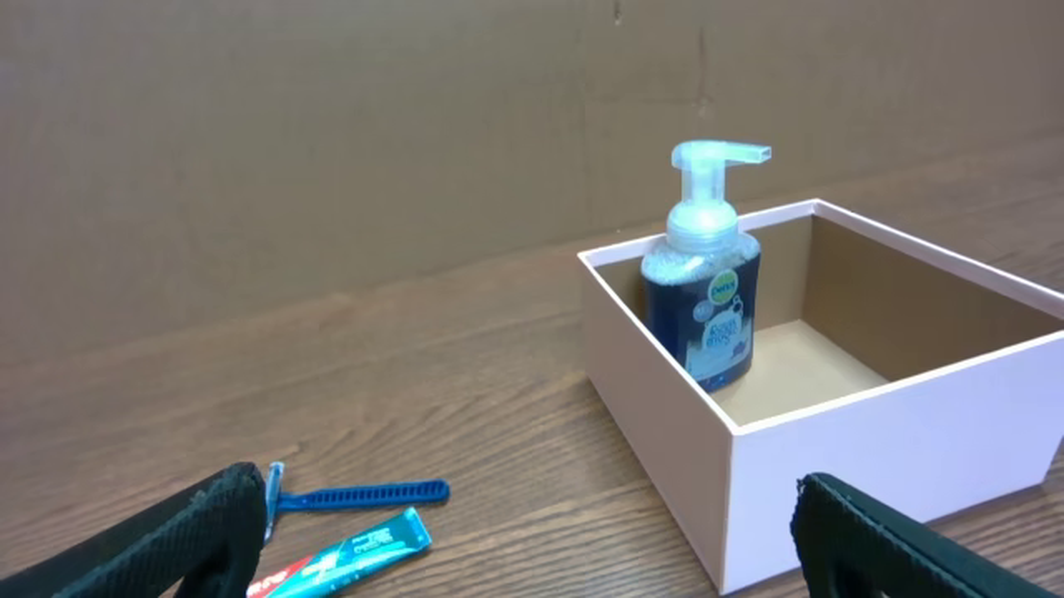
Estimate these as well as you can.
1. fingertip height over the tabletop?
approximately 175 millimetres
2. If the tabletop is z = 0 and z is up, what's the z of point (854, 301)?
approximately 43 millimetres
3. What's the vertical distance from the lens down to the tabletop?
approximately 250 millimetres
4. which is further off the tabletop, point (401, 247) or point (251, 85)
point (251, 85)
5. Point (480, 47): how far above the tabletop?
approximately 223 millimetres
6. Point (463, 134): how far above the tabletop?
approximately 143 millimetres
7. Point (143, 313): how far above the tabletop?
approximately 27 millimetres
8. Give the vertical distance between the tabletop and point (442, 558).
approximately 0 millimetres
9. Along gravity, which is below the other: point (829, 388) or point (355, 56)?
point (829, 388)
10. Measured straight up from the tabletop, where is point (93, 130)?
approximately 208 millimetres
